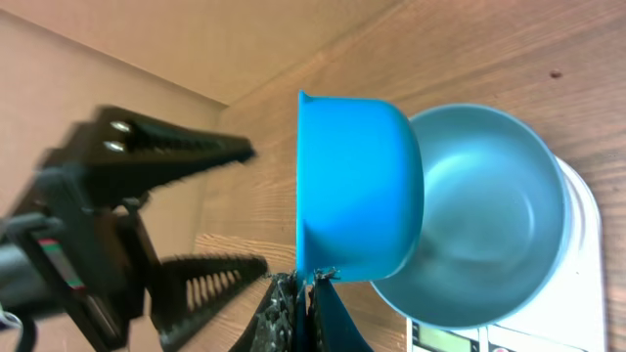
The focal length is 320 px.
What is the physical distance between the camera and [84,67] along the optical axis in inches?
27.38

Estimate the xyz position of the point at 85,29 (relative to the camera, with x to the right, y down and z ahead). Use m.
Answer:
(-0.454, -0.292, 0.634)

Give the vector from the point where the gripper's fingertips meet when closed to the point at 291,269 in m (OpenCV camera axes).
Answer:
(-0.030, 0.120, 0.424)

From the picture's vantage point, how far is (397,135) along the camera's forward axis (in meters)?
0.107

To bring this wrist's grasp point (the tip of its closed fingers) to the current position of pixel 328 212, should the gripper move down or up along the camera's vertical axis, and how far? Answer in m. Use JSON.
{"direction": "up", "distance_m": 0.023}

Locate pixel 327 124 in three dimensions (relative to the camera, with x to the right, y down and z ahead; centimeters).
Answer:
(0.6, -1.7, 10.5)

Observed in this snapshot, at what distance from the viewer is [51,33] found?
66.2 cm

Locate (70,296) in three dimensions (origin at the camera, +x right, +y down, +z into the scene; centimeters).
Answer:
(-10.7, 5.5, 14.0)

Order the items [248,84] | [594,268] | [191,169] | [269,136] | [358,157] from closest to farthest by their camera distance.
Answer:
[358,157] → [191,169] → [594,268] → [269,136] → [248,84]

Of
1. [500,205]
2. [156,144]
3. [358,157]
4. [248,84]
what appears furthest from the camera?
[248,84]

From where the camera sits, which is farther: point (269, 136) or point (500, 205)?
point (269, 136)

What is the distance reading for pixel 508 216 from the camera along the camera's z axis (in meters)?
0.255

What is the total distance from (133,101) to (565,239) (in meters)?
0.838

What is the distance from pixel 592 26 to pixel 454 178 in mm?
172

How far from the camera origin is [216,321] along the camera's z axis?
67.3cm

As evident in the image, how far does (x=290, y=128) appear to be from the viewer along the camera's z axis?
624 millimetres

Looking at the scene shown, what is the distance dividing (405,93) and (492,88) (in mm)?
112

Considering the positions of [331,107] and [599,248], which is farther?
[599,248]

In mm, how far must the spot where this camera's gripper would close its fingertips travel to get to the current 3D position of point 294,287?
17

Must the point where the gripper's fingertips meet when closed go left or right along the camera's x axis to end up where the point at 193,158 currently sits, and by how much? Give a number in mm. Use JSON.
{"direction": "left", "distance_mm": 52}

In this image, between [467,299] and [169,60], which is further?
[169,60]

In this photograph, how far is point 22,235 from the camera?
4.73 inches

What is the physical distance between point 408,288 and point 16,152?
0.780 meters

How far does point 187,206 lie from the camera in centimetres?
84.4

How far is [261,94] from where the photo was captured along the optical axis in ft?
2.492

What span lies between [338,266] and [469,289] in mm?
206
